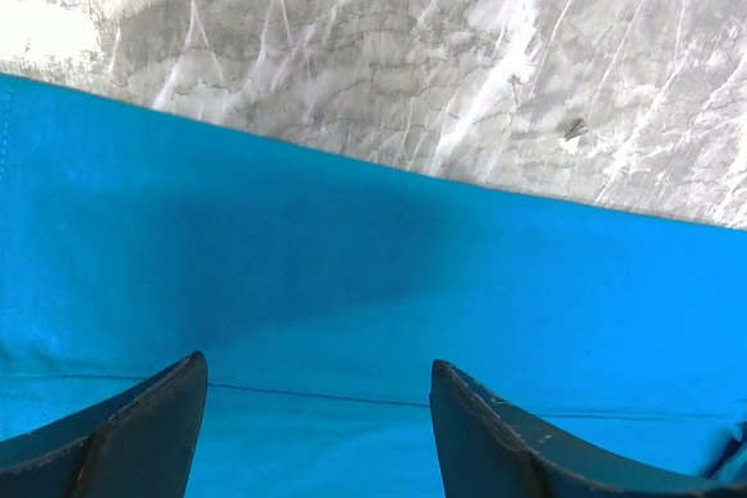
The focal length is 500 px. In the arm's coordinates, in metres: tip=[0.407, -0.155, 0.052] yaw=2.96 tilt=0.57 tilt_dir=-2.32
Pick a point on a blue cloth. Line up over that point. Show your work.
Blue cloth: at (314, 256)
Spot straight below the gripper: (287, 320)
Error right in the image ≈ 0.010 m
Error up in the image ≈ 0.023 m
Image right, in the arm's axes = (cos(yaw), sin(yaw)) = (cos(2.96), sin(2.96)) = (-0.984, 0.181)
Image up, in the arm's axes = (-sin(yaw), cos(yaw)) = (-0.181, -0.984)
Move = error right × image right + error up × image up = 0.010 × (-0.984, 0.181) + 0.023 × (-0.181, -0.984) = (-0.014, -0.021) m
New position = tip + move = (0.407, -0.155) + (-0.014, -0.021) = (0.393, -0.176) m
Length of the move = √((-0.014)² + (-0.021)²) = 0.025 m
Lined up already (within 0.02 m)? 0.025 ≥ 0.02, so no
